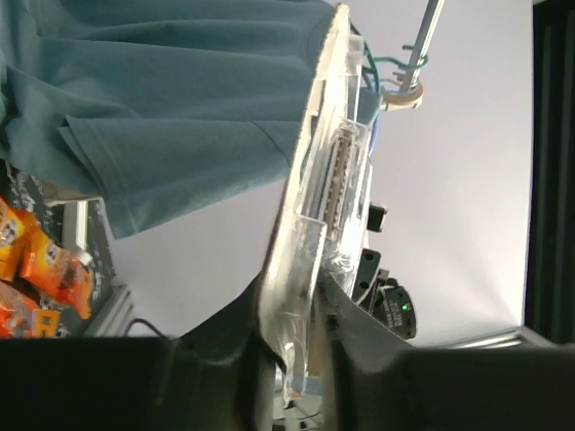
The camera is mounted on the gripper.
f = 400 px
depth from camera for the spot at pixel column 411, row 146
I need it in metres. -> Roughly 0.869m
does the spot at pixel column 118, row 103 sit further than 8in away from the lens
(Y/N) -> Y
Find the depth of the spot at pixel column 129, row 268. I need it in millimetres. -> Roughly 829mm
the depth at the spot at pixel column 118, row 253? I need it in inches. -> Roughly 32.2in
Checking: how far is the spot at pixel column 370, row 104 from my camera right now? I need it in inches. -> Roughly 20.7in
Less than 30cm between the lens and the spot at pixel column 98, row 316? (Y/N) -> N
